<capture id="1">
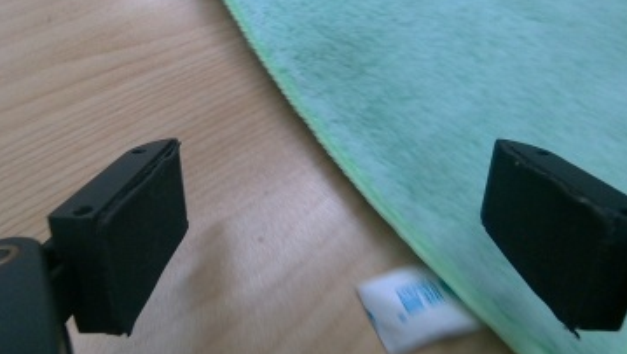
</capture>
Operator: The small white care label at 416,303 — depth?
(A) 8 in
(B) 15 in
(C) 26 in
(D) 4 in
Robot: (D)
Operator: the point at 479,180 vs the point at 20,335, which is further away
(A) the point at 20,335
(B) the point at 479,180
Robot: (B)
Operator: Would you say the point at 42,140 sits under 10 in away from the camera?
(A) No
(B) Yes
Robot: (B)
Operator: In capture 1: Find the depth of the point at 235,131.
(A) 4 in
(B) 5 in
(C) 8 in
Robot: (B)
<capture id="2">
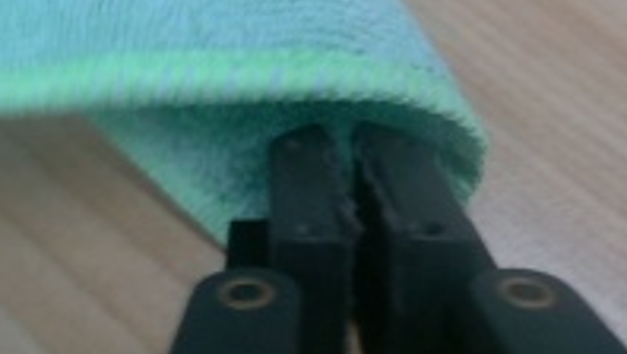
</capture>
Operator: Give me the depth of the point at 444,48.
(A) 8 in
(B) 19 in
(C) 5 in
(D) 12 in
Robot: (C)
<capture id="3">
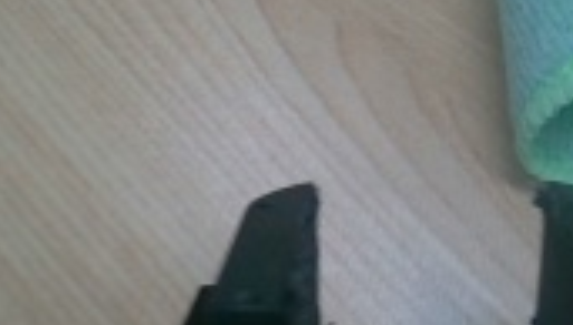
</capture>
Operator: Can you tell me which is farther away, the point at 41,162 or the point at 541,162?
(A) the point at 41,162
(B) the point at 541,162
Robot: (A)
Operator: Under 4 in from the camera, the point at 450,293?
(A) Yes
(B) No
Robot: (B)
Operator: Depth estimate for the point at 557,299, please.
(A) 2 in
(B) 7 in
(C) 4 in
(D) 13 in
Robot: (C)
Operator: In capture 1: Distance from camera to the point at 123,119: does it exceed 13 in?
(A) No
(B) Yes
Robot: (A)
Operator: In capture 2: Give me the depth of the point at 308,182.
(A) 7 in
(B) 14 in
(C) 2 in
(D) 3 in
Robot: (D)
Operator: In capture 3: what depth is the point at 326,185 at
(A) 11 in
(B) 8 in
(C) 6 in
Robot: (C)
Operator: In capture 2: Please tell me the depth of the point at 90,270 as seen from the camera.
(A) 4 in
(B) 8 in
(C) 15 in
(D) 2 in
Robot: (A)
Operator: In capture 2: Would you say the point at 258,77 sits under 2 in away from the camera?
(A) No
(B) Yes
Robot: (A)
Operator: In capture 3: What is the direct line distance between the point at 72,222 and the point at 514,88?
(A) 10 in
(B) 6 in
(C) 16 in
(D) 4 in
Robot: (D)
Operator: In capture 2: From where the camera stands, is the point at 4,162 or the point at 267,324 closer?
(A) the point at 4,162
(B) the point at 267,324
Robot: (B)
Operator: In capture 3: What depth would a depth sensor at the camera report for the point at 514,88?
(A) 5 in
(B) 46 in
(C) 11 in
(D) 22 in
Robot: (A)
